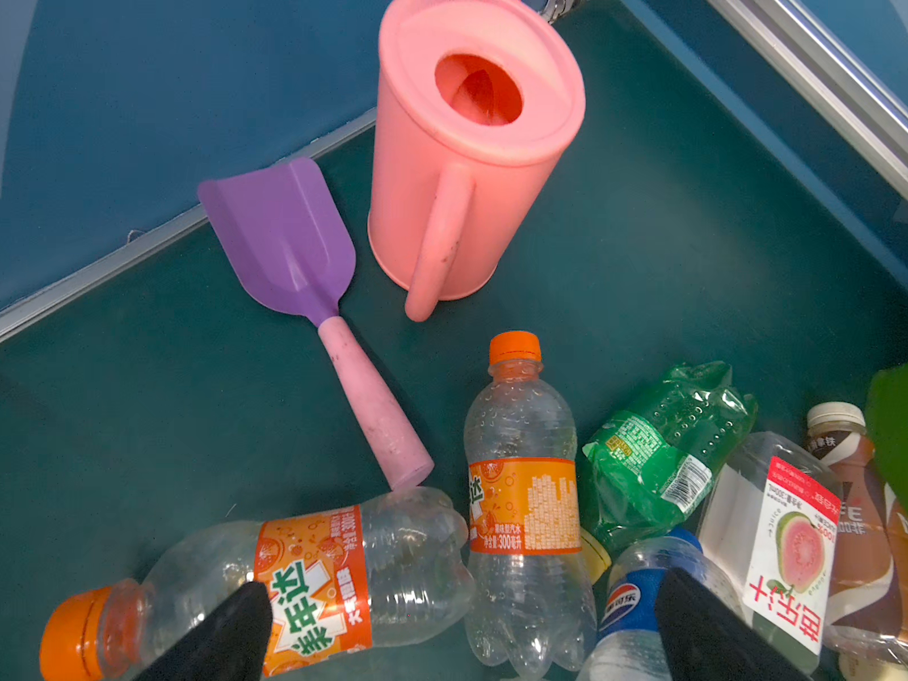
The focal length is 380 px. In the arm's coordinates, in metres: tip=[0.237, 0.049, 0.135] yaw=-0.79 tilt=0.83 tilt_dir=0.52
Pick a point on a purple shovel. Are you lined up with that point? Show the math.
Purple shovel: at (273, 216)
Going straight down, the gripper lands at: (407, 568)
Gap right in the picture ≈ -0.081 m
Gap up in the picture ≈ 0.181 m
Picture right, in the arm's axes = (cos(yaw), sin(yaw)) = (cos(-0.79), sin(-0.79)) = (0.704, -0.710)
Picture up, in the arm's axes = (-sin(yaw), cos(yaw)) = (0.710, 0.704)
Move = gap right × picture right + gap up × picture up = -0.081 × (0.704, -0.710) + 0.181 × (0.710, 0.704) = (0.071, 0.185) m
Target = tip + move = (0.237, 0.049) + (0.071, 0.185) = (0.308, 0.234) m
Distance to move = √(0.071² + 0.185²) = 0.198 m
Lined up (within 0.02 m)? 0.198 ≥ 0.02, so no
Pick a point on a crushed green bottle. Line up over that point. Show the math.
Crushed green bottle: at (659, 450)
Going straight down, the gripper lands at: (407, 568)
Gap right in the picture ≈ 0.157 m
Gap up in the picture ≈ 0.053 m
Picture right, in the arm's axes = (cos(yaw), sin(yaw)) = (cos(-0.79), sin(-0.79)) = (0.704, -0.710)
Picture up, in the arm's axes = (-sin(yaw), cos(yaw)) = (0.710, 0.704)
Move = gap right × picture right + gap up × picture up = 0.157 × (0.704, -0.710) + 0.053 × (0.710, 0.704) = (0.148, -0.074) m
Target = tip + move = (0.237, 0.049) + (0.148, -0.074) = (0.385, -0.025) m
Distance to move = √(0.148² + (-0.074)²) = 0.165 m
Lined up already (within 0.02 m)? 0.165 ≥ 0.02, so no
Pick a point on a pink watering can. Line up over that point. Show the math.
Pink watering can: at (482, 93)
Going straight down, the gripper lands at: (407, 568)
Gap right in the picture ≈ 0.022 m
Gap up in the picture ≈ 0.200 m
Picture right, in the arm's axes = (cos(yaw), sin(yaw)) = (cos(-0.79), sin(-0.79)) = (0.704, -0.710)
Picture up, in the arm's axes = (-sin(yaw), cos(yaw)) = (0.710, 0.704)
Move = gap right × picture right + gap up × picture up = 0.022 × (0.704, -0.710) + 0.200 × (0.710, 0.704) = (0.157, 0.125) m
Target = tip + move = (0.237, 0.049) + (0.157, 0.125) = (0.394, 0.174) m
Distance to move = √(0.157² + 0.125²) = 0.201 m
Lined up already (within 0.02 m)? 0.201 ≥ 0.02, so no
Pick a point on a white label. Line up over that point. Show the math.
White label: at (784, 592)
Going straight down, the gripper lands at: (407, 568)
Gap right in the picture ≈ 0.216 m
Gap up in the picture ≈ -0.021 m
Picture right, in the arm's axes = (cos(yaw), sin(yaw)) = (cos(-0.79), sin(-0.79)) = (0.704, -0.710)
Picture up, in the arm's axes = (-sin(yaw), cos(yaw)) = (0.710, 0.704)
Move = gap right × picture right + gap up × picture up = 0.216 × (0.704, -0.710) + (-0.021) × (0.710, 0.704) = (0.137, -0.168) m
Target = tip + move = (0.237, 0.049) + (0.137, -0.168) = (0.374, -0.119) m
Distance to move = √(0.137² + (-0.168)²) = 0.217 m
Lined up already (within 0.02 m)? 0.217 ≥ 0.02, so no
